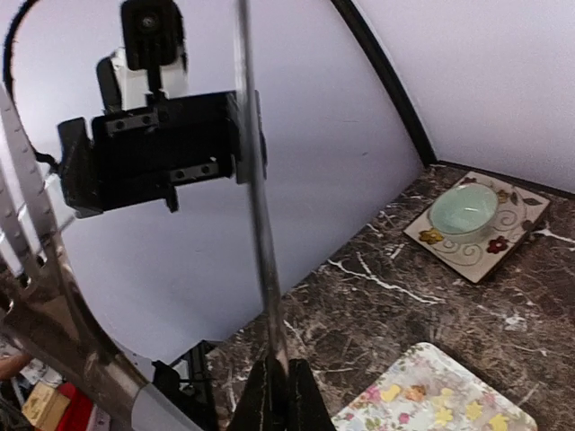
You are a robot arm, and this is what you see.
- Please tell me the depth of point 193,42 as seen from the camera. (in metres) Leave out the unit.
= 0.51
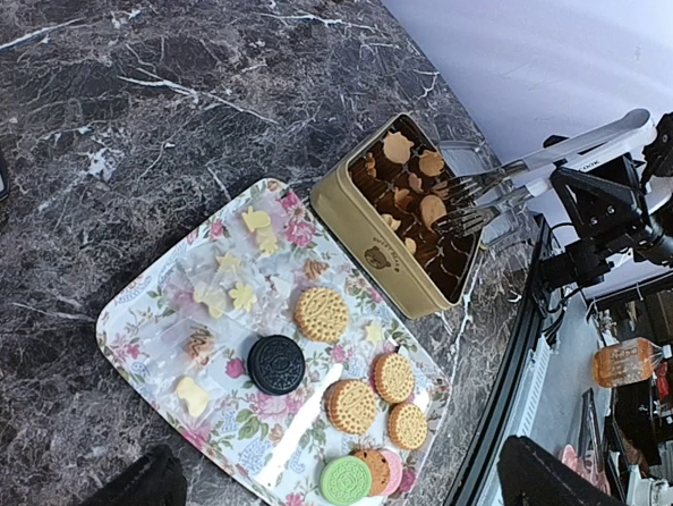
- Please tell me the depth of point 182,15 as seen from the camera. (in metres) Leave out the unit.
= 0.36
